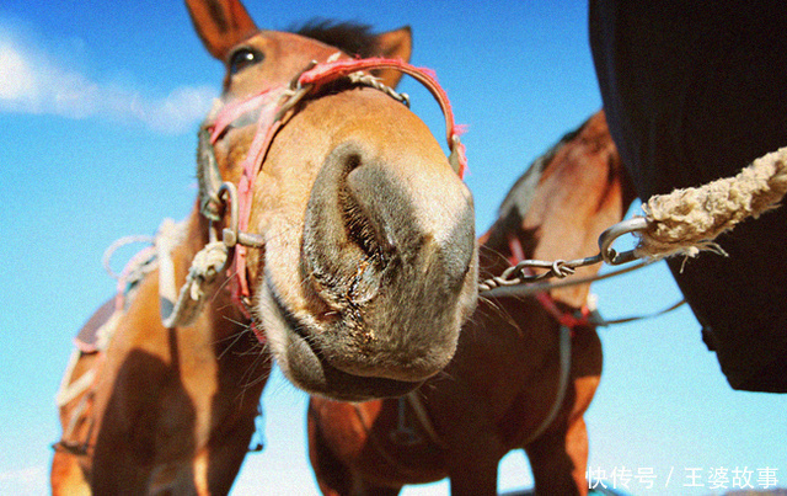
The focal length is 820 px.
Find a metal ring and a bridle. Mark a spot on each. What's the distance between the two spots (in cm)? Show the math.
Metal ring: at (234, 213), depth ≈ 71.1 cm
Bridle: at (255, 158), depth ≈ 73.7 cm
Gap across the image ≈ 5.3 cm
Depth gap = 73.7 − 71.1 = 2.6 cm
Total distance = √(gap across the image² + depth gap²) = √(5.3² + 2.6²) = 5.9 cm
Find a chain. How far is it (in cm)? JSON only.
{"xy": [569, 265], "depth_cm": 68.2}
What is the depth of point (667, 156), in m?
0.69
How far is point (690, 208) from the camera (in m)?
0.58
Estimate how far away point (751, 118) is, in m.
0.62
